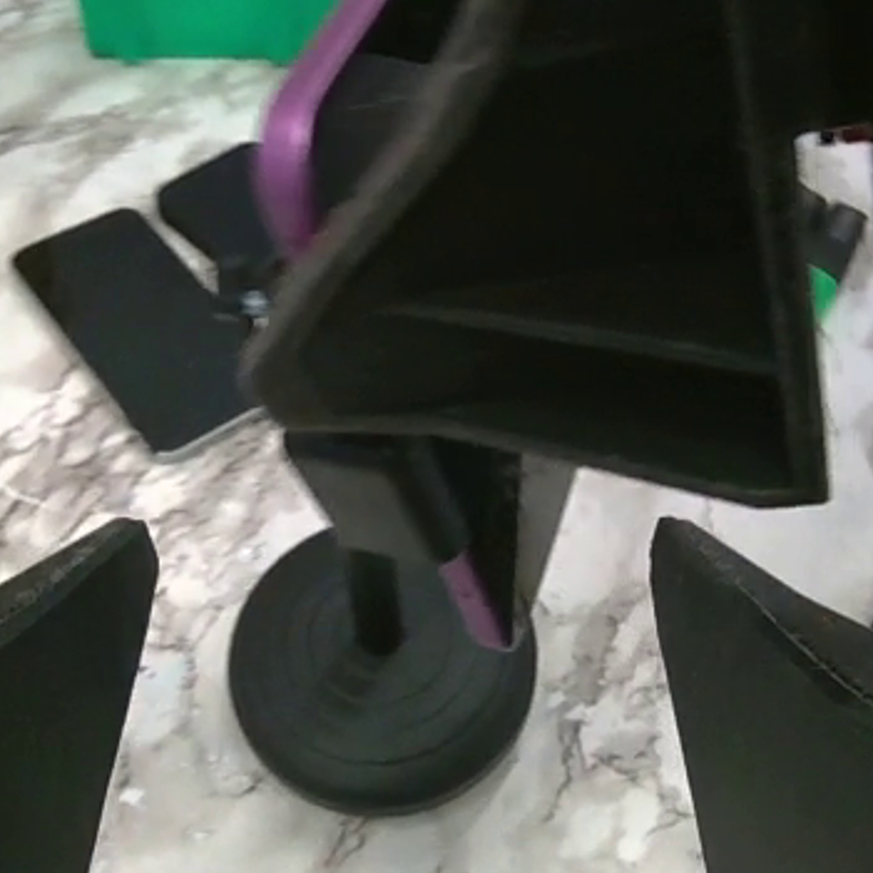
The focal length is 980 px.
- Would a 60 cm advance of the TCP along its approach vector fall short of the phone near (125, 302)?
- No.
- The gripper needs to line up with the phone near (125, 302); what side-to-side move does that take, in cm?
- I'd say 14.4 cm left.
